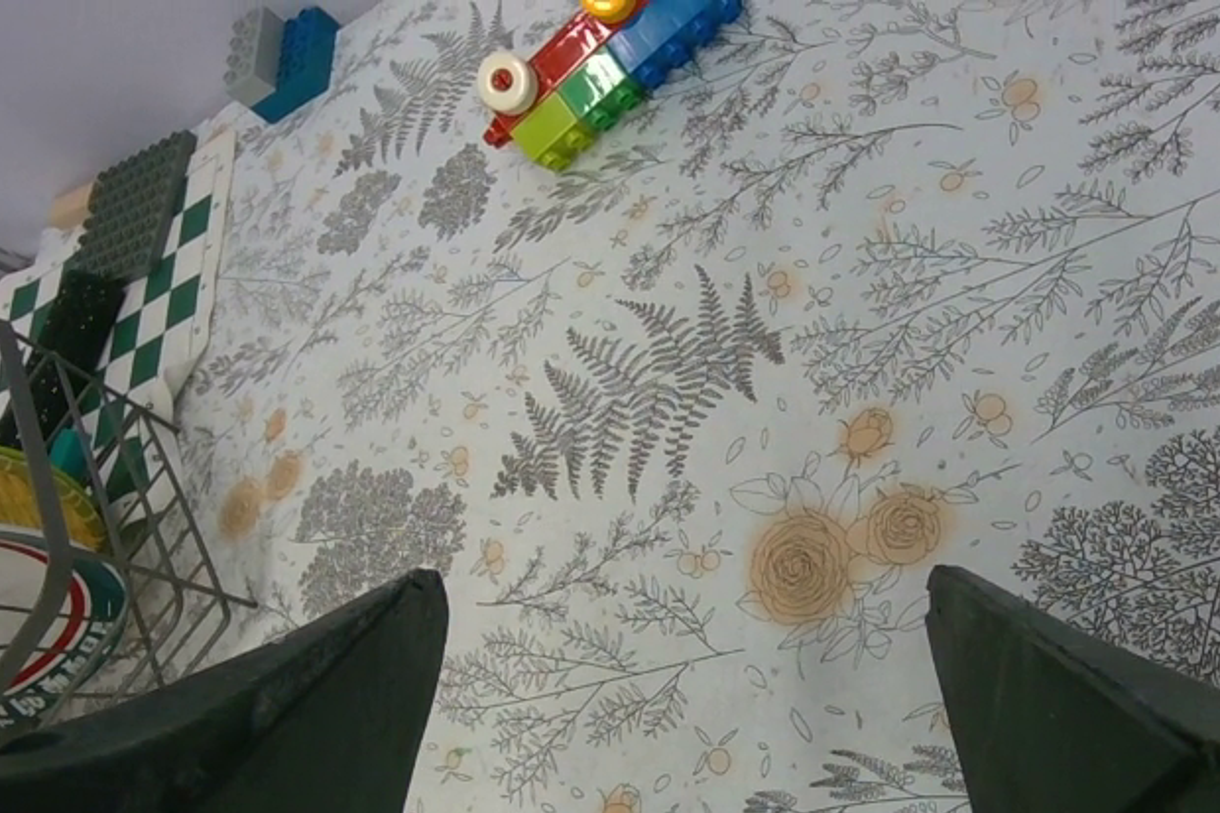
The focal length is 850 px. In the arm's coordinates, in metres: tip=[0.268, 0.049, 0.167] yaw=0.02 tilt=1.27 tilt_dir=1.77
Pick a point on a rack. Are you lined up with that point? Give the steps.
Rack: at (168, 575)
Going straight down, the gripper lands at: (936, 679)
Gap right in the picture ≈ -0.362 m
Gap up in the picture ≈ 0.067 m
Picture right, in the arm's axes = (cos(yaw), sin(yaw)) = (cos(0.02), sin(0.02)) = (1.000, 0.020)
Picture up, in the arm's axes = (-sin(yaw), cos(yaw)) = (-0.020, 1.000)
Move = gap right * picture right + gap up * picture up = -0.362 * (1.000, 0.020) + 0.067 * (-0.020, 1.000) = (-0.363, 0.060) m
Goal = tip + move = (0.268, 0.049) + (-0.363, 0.060) = (-0.095, 0.109) m
Distance to move = sqrt((-0.363)^2 + 0.060^2) = 0.368 m
Lined up (within 0.02 m)? 0.368 >= 0.02, so no
